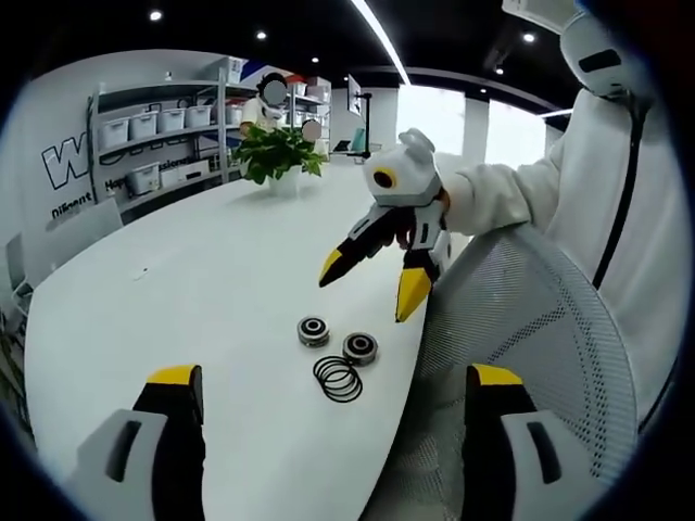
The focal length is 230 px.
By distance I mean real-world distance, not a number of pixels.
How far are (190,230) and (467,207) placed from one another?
0.748 m

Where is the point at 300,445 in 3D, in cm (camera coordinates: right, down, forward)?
(-4.3, 17.5, 17.1)

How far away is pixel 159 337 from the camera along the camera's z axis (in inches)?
10.40

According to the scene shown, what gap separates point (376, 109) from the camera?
15.127 feet

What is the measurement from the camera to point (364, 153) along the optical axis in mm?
1991

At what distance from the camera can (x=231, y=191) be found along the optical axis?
1.056m

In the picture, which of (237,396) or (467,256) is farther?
(467,256)

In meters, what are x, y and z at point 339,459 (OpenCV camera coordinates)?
(-0.005, 0.182, 0.160)

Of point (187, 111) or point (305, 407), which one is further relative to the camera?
point (187, 111)

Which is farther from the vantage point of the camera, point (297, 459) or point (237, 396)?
point (237, 396)

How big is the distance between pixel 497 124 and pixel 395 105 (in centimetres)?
244.8

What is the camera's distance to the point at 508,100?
10.191 ft

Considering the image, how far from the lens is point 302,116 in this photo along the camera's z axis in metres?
3.296

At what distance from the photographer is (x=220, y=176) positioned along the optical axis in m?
2.239

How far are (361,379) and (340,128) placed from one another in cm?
587.6

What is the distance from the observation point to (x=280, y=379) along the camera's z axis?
0.238m

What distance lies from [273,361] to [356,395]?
0.110 metres
